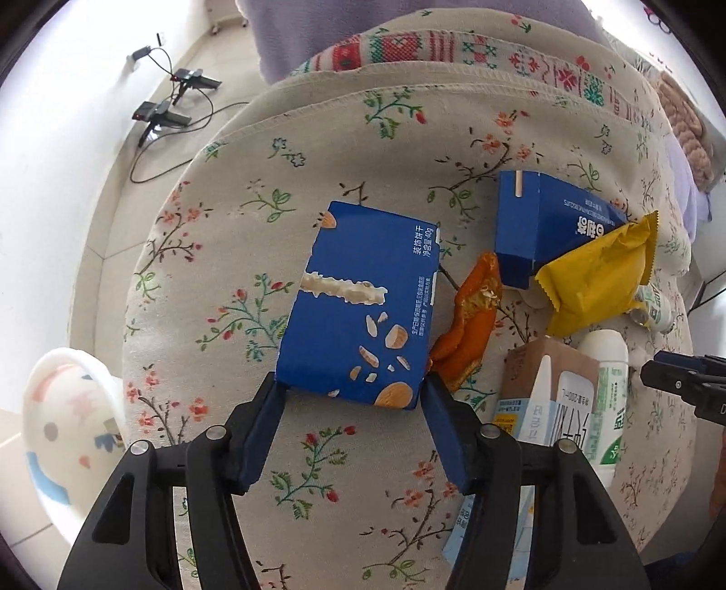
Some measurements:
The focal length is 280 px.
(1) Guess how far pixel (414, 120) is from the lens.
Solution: approximately 11.8 centimetres
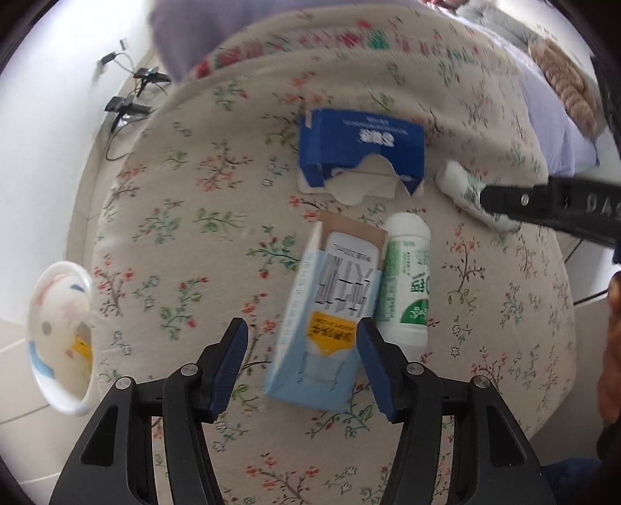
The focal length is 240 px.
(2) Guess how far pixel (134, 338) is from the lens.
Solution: approximately 15.6 centimetres
